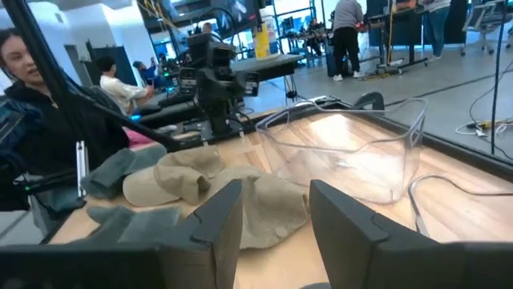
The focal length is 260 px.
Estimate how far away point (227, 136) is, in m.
0.744
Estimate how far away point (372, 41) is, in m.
4.579
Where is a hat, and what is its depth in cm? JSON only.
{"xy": [173, 181], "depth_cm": 47.8}
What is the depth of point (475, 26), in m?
3.523
